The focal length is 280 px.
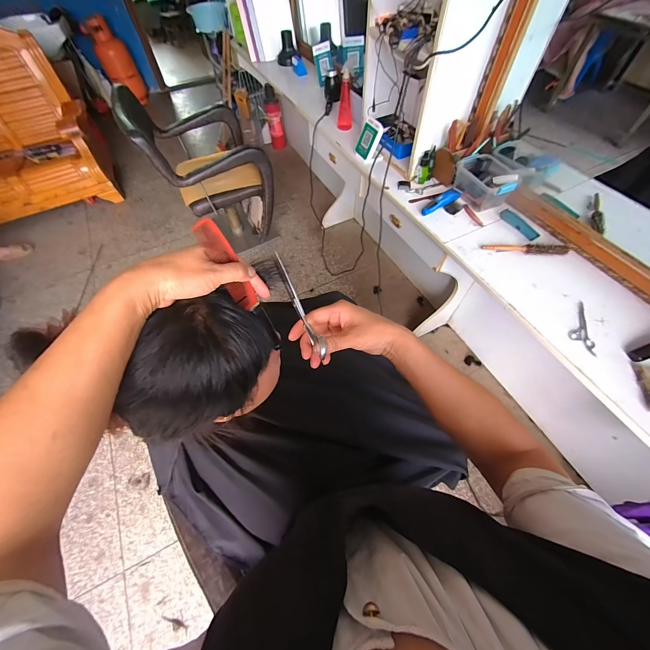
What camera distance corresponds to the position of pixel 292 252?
6.739ft

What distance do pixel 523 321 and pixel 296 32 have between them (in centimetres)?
229.2

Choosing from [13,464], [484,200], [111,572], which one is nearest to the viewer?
[13,464]

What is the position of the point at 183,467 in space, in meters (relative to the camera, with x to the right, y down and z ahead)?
(-0.227, 0.228, 0.451)

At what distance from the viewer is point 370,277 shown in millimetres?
1756

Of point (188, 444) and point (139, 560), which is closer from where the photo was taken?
point (188, 444)

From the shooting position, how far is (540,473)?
278 millimetres

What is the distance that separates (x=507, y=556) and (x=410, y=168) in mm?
1193

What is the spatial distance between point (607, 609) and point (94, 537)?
5.414 ft

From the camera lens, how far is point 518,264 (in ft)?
2.80

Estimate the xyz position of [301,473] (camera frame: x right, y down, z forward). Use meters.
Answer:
(-0.038, 0.240, 0.456)

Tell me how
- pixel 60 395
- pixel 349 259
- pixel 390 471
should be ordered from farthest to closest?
pixel 349 259 → pixel 390 471 → pixel 60 395

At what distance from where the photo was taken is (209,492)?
0.44m

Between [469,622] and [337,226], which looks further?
[337,226]

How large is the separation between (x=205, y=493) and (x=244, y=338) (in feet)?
0.99

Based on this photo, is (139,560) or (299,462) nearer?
(299,462)

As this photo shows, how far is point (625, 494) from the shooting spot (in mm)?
1044

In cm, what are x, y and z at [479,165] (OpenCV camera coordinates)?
(55.2, -57.1, 100.7)

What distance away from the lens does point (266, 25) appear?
1.76 m

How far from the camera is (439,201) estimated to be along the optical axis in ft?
3.33

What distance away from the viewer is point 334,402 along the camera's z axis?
0.55m

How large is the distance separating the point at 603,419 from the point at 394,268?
3.837 feet

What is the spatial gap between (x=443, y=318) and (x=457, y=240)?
715 millimetres
